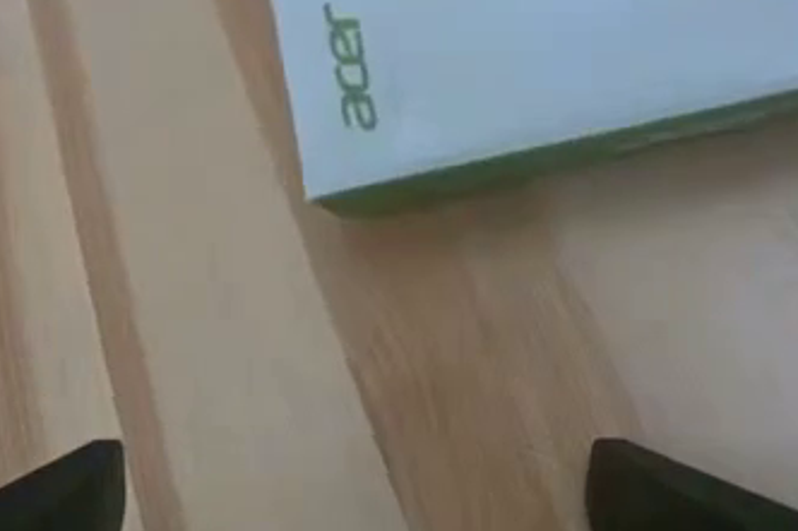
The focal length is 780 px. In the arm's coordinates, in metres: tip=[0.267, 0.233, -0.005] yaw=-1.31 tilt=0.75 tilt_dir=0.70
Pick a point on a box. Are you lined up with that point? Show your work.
Box: pixel (645, 18)
Going straight down, the gripper lands at: (392, 480)
Error right in the image ≈ 0.043 m
Error up in the image ≈ 0.058 m
Image right, in the arm's axes = (cos(yaw), sin(yaw)) = (cos(-1.31), sin(-1.31)) = (0.258, -0.966)
Image up, in the arm's axes = (-sin(yaw), cos(yaw)) = (0.966, 0.258)
Move = error right · image right + error up · image up = 0.043 · (0.258, -0.966) + 0.058 · (0.966, 0.258) = (0.067, -0.027) m
Goal = tip + move = (0.267, 0.233) + (0.067, -0.027) = (0.334, 0.206) m
Distance to move = √(0.067² + (-0.027)²) = 0.072 m
Lined up (within 0.02 m)? 0.072 ≥ 0.02, so no
